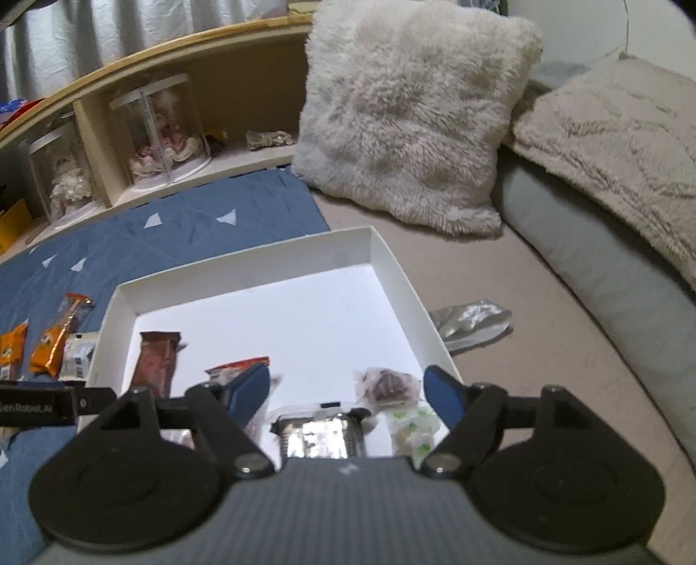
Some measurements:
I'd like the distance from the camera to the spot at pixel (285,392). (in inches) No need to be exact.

11 in

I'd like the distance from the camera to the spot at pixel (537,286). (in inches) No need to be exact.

15 in

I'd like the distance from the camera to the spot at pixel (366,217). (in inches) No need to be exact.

19 in

